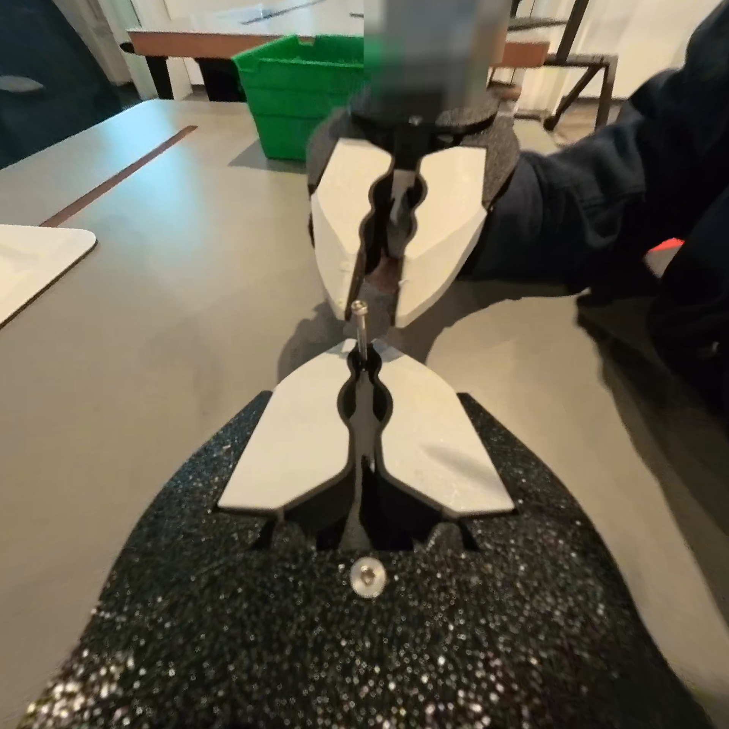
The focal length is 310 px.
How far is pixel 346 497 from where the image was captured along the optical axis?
0.238 feet

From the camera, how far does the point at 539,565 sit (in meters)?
0.055

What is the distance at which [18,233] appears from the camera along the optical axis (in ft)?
0.989

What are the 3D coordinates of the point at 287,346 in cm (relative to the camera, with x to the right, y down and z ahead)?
(-5.6, -1.3, 22.1)

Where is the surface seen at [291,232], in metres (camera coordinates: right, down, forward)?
(-0.076, -0.136, 0.315)

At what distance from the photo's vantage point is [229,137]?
1.608 ft

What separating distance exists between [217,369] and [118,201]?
30.5cm

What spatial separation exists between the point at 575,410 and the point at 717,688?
0.120m

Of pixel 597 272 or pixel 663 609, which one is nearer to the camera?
pixel 663 609

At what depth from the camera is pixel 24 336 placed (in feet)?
0.732

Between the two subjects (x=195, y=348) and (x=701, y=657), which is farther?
(x=195, y=348)

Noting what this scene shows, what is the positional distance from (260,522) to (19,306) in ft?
1.029

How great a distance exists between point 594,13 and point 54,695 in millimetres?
4251

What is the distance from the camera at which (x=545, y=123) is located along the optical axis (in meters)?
2.517

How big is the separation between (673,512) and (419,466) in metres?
0.171

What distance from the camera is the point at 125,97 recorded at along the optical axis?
9.787 ft

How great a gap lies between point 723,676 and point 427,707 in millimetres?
171

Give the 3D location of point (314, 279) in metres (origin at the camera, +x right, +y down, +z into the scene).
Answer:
(-0.043, -0.074, 0.268)

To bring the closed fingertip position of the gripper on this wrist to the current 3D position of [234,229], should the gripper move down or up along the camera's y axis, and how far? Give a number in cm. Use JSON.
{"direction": "up", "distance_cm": 13.1}

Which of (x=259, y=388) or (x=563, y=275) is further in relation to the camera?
(x=563, y=275)

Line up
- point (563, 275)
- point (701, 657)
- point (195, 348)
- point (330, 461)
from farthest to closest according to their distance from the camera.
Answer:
point (563, 275)
point (195, 348)
point (701, 657)
point (330, 461)

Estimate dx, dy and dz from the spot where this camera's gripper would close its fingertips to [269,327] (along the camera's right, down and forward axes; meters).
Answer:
(-0.072, -0.019, 0.088)

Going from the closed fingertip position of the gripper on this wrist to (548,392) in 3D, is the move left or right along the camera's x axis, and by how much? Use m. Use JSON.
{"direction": "right", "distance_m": 0.118}

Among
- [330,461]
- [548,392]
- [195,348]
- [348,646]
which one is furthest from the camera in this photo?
[195,348]

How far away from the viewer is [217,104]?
0.606 m

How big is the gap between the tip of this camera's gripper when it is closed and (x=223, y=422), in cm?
10.2

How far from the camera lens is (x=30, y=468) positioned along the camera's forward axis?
0.164m
